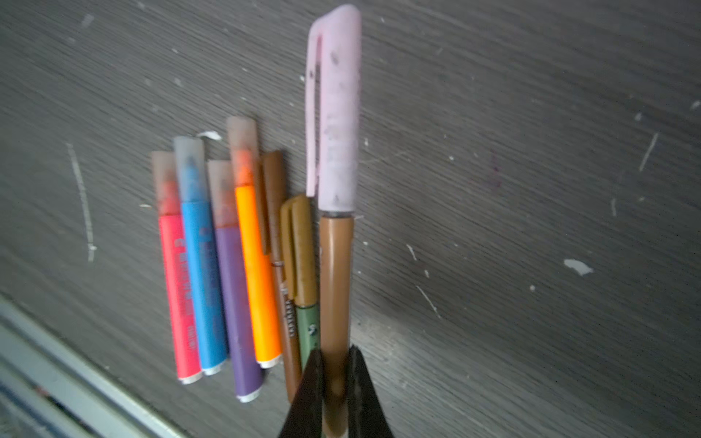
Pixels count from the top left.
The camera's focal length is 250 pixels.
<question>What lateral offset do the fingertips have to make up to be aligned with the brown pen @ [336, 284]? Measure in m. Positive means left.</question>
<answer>-0.001</answer>
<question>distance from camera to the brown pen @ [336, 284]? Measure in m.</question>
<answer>0.080</answer>
